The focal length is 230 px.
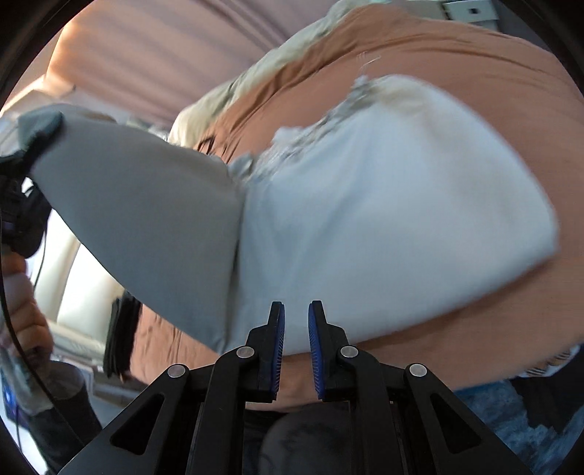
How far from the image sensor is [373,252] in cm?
17.8

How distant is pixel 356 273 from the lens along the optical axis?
181mm

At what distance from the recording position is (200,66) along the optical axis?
119.8cm

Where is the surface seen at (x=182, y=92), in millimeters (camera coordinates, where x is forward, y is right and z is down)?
(1346, -841, -1131)

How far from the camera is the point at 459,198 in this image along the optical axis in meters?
0.140

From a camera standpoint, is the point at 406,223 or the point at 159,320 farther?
the point at 159,320

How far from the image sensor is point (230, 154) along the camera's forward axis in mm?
723

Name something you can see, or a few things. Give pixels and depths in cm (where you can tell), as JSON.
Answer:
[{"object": "bedspread", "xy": [475, 83]}, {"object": "garment", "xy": [384, 218], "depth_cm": 18.4}]

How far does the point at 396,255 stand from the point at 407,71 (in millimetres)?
396

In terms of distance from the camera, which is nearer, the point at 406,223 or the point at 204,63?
the point at 406,223

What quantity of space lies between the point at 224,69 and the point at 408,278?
1.755 m

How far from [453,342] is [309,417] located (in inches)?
5.78

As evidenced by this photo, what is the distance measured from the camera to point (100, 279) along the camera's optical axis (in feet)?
2.914

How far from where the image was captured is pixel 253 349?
75 mm

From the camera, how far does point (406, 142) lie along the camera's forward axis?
0.671 feet

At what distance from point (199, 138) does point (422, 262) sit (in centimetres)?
126.1

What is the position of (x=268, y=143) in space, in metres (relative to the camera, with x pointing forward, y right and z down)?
(0.531, -0.059, -0.235)

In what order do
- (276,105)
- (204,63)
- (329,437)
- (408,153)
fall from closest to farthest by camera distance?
(329,437), (408,153), (276,105), (204,63)
